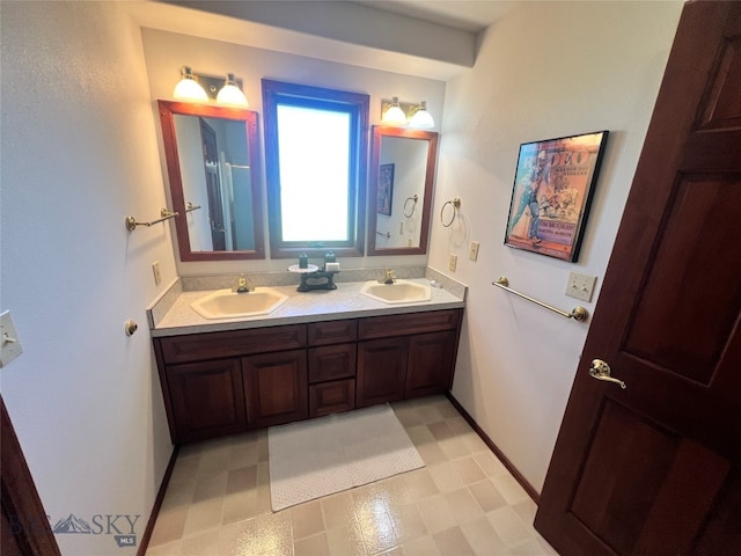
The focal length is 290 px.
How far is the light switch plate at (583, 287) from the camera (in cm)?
126.5
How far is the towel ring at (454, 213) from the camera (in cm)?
209.2
